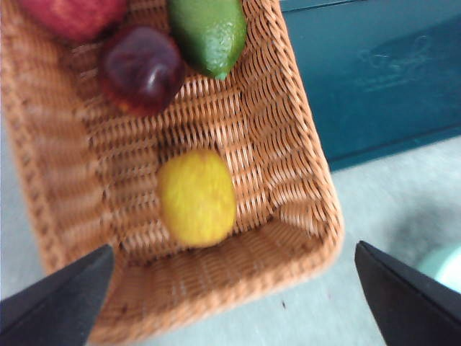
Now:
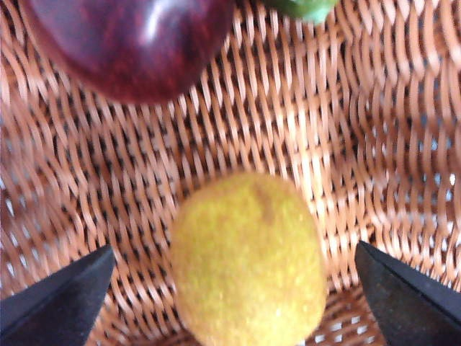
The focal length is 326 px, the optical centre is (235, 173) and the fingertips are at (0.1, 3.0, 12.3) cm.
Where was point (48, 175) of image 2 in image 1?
[86, 160]
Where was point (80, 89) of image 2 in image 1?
[106, 115]
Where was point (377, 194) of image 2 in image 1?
[266, 168]
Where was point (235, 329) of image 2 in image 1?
[191, 218]
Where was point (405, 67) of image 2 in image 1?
[270, 98]
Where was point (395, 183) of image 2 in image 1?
[273, 159]
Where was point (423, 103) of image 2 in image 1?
[279, 114]
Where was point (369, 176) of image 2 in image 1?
[262, 159]
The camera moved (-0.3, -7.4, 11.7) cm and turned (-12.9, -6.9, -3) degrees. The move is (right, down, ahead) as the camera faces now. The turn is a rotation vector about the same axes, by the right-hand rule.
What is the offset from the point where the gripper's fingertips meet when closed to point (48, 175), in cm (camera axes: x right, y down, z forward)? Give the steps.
Match in image 1: (86, 160)
Lens distortion: small
With the camera's turn undone = (86, 160) rotated by (12.9, 6.9, 3) degrees = (130, 80)
Parallax in y = 80 - 175 = -95 px
Pixels from centre = 80 - 173 = -93 px
Depth = (focal length * move down - pixels from centre * move ahead) / parallax = (326 * (-7.4) - (-93) * 11.7) / (-95) = (-2412.4 - (-1088.1)) / (-95) = -1324.3 / (-95) = 13.9 cm
Right of the camera = (x - centre x) * depth / focal length = (48 - 235) * 13.9 / 326 = -8.0 cm
Down from the camera = (y - centre y) * depth / focal length = (175 - 173) * 13.9 / 326 = 0.1 cm
Offset = (right, down, depth) - fingertips = (-8.0, 0.1, 13.9) - (0.1, 3.0, 12.3) = (-8.1, -2.9, 1.6) cm
Is that point where the fingertips would close? no
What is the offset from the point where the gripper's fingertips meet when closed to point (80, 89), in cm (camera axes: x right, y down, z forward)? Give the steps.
Match in image 1: (106, 115)
Lens distortion: small
With the camera's turn undone = (106, 115) rotated by (12.9, 6.9, 3) degrees = (148, 33)
Parallax in x = 148 - 80 = 68 px
Pixels from centre = 148 - 235 = -87 px
Depth = (focal length * move right - pixels from centre * move ahead) / parallax = (326 * (-0.3) - (-87) * 11.7) / 68 = (-97.8 - (-1017.9)) / 68 = 920.1 / 68 = 13.5 cm
Right of the camera = (x - centre x) * depth / focal length = (80 - 235) * 13.5 / 326 = -6.4 cm
Down from the camera = (y - centre y) * depth / focal length = (89 - 173) * 13.5 / 326 = -3.5 cm
Offset = (right, down, depth) - fingertips = (-6.4, -3.5, 13.5) - (0.1, 3.0, 12.3) = (-6.5, -6.5, 1.2) cm
Is that point where the fingertips would close? no
